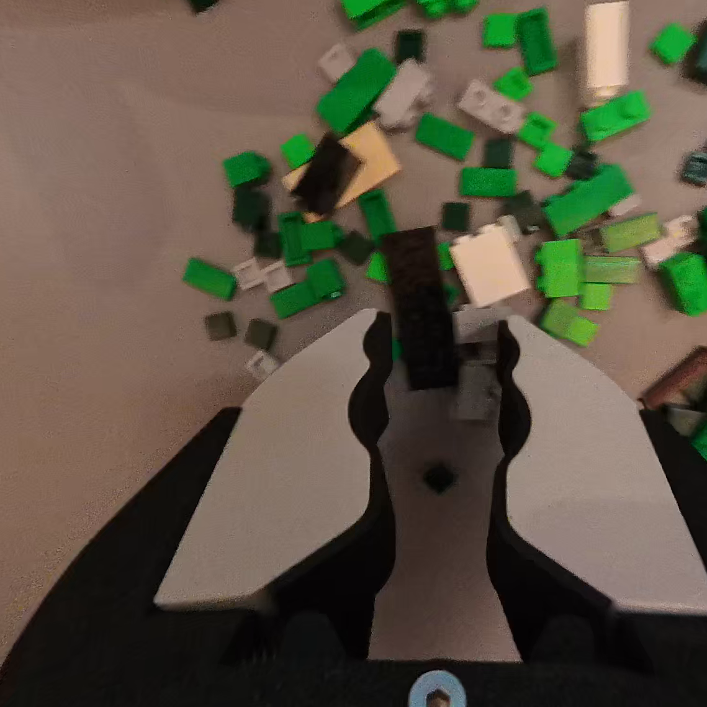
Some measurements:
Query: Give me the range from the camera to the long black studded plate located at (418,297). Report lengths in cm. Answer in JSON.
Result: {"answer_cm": 14.8}
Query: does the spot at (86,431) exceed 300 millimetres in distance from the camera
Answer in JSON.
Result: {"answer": false}
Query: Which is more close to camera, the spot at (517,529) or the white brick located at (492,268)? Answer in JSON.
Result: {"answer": "spot at (517,529)"}
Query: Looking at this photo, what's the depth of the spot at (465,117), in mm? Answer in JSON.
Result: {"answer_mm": 143}
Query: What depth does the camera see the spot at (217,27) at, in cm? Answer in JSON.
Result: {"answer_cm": 15.9}
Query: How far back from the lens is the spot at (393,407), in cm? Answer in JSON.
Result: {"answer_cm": 16.2}
